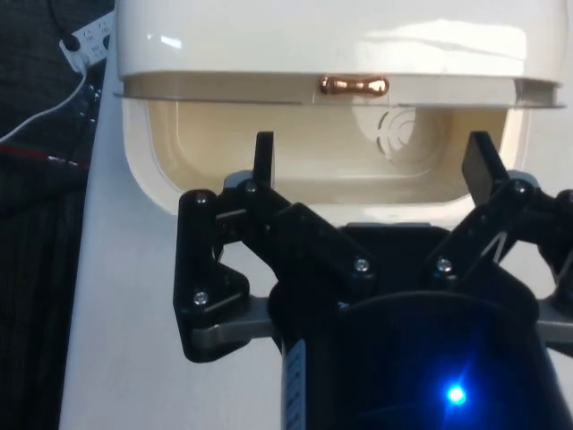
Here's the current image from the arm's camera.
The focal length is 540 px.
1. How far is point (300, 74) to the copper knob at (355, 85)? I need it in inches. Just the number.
1.4
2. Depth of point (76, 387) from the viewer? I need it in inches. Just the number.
26.2
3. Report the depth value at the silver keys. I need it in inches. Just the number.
silver keys not found
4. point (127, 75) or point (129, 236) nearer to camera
point (127, 75)
